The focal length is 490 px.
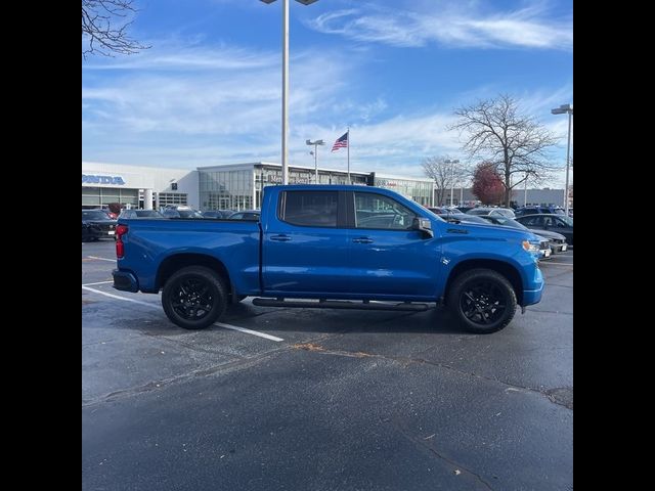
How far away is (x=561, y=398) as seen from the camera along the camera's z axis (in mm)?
4328

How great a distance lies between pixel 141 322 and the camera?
727cm

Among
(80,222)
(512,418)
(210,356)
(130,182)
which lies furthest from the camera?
(130,182)

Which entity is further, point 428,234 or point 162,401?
point 428,234

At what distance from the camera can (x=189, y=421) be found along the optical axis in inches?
151

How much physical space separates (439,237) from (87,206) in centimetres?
5277

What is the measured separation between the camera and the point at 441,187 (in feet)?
214

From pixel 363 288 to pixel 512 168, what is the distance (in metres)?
31.5

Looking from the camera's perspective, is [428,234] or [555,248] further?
[555,248]

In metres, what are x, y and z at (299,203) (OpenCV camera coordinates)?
(-0.39, -0.58, 6.72)

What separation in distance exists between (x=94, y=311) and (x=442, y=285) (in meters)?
5.65

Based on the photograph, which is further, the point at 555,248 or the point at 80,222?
the point at 555,248

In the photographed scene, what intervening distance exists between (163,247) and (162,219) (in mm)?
439

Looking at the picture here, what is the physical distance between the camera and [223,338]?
634 cm

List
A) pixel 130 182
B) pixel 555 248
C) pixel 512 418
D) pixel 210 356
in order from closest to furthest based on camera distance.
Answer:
pixel 512 418, pixel 210 356, pixel 555 248, pixel 130 182

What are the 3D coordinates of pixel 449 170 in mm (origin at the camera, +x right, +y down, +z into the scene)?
(15961, -9817, 63719)

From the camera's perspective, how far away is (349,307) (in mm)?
6453

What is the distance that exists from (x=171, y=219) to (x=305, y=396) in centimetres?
365

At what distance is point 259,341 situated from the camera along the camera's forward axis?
620 centimetres

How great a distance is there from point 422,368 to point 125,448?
2946mm

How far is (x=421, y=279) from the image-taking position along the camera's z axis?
636 centimetres

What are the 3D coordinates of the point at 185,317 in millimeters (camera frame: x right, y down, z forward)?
(-1952, 993, 6723)

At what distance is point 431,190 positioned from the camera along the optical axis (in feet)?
225
